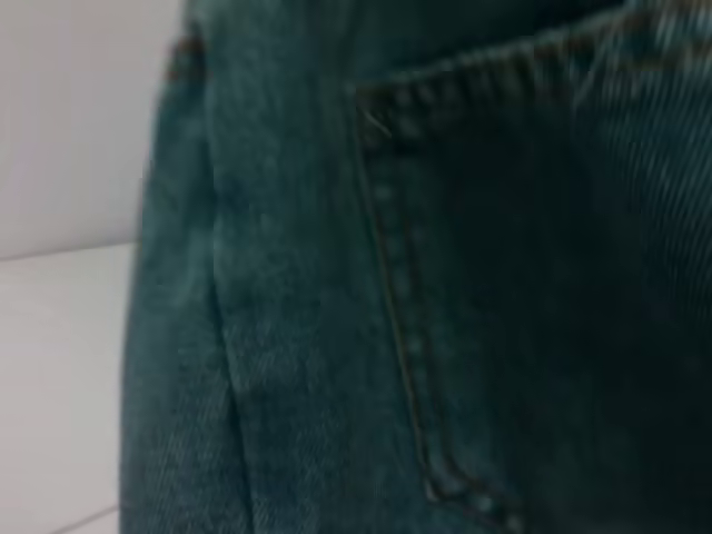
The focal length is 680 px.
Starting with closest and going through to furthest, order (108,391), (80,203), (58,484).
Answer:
(58,484) → (108,391) → (80,203)

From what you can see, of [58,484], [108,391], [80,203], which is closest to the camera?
[58,484]

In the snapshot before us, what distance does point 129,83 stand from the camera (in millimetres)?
960

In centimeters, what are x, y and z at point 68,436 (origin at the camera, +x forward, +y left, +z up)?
(43.2, 17.7, -10.5)

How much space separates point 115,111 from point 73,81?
0.070 m

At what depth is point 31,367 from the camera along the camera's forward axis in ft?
1.762

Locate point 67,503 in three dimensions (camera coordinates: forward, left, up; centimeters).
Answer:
(36.2, 14.9, -12.3)

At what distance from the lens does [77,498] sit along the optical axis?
0.367m

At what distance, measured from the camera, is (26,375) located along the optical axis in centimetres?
52.2

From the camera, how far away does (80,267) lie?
849 millimetres

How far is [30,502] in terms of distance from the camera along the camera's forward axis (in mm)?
362

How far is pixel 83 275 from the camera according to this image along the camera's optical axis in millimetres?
813

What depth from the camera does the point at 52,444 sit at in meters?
0.422

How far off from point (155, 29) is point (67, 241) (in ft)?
1.072

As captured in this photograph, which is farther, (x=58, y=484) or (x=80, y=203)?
(x=80, y=203)

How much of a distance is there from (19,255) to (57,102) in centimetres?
20.2

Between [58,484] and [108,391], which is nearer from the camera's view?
[58,484]

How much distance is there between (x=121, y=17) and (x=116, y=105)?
0.383ft

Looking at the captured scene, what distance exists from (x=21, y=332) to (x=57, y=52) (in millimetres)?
424

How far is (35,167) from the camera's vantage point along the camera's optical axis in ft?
2.864

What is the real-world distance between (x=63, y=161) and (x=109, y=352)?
0.431 metres

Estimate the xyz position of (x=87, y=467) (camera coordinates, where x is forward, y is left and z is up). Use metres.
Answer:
(0.397, 0.152, -0.115)
